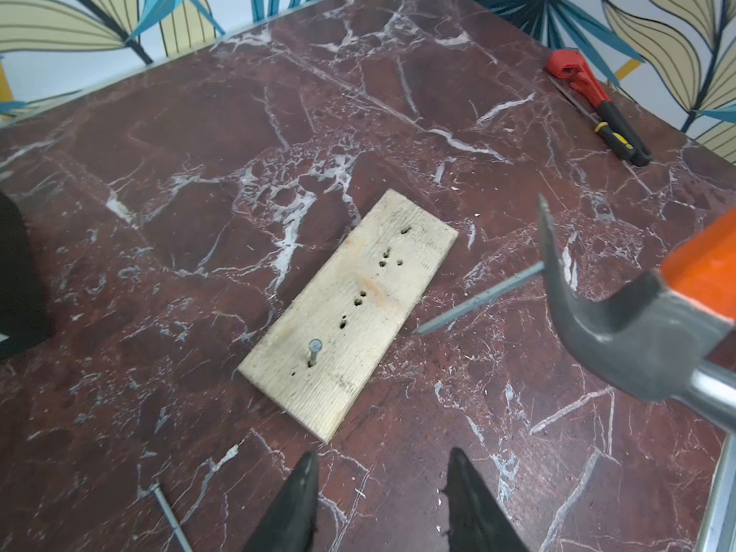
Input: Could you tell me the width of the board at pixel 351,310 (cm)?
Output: It measures about 7.9 centimetres.
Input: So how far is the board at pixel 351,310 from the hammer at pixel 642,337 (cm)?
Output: That's roughly 19.0 centimetres.
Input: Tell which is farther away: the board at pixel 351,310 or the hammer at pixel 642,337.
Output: The board is farther.
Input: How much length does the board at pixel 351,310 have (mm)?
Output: I'd put the board at pixel 351,310 at 199 millimetres.
